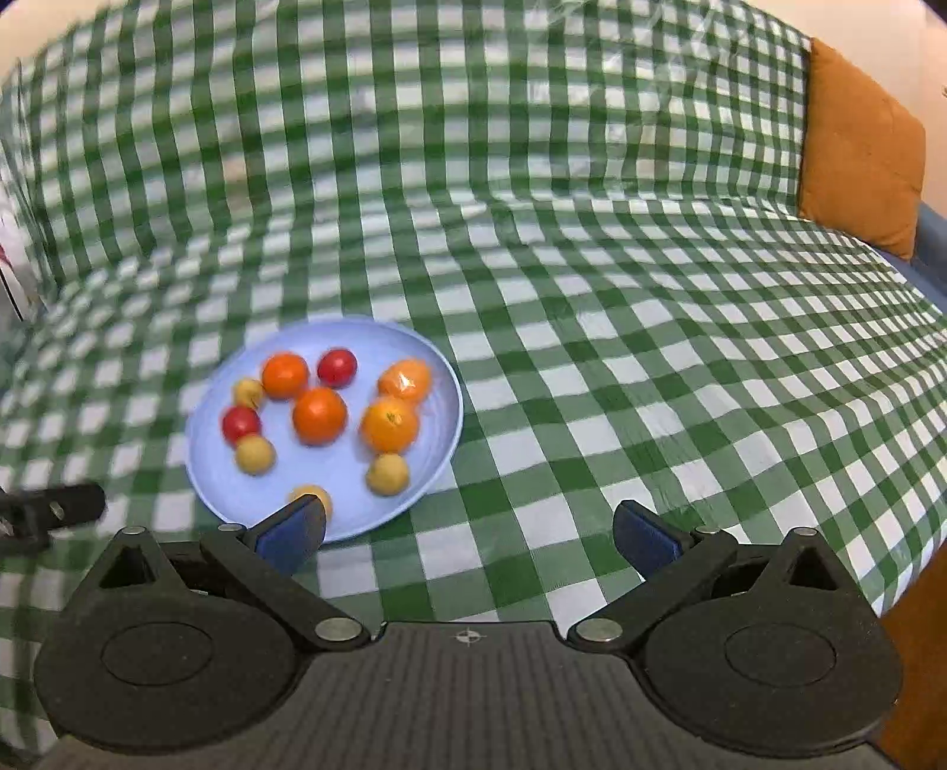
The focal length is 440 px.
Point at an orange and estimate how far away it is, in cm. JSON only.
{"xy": [389, 423], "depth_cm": 26.9}
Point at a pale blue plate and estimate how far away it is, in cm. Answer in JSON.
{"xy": [241, 498], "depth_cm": 26.0}
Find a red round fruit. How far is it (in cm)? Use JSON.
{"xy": [337, 367], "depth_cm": 31.3}
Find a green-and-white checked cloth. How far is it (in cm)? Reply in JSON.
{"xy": [698, 381], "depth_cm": 34.1}
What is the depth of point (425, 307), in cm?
40.1
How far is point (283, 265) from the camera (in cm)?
45.1
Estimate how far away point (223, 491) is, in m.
0.257
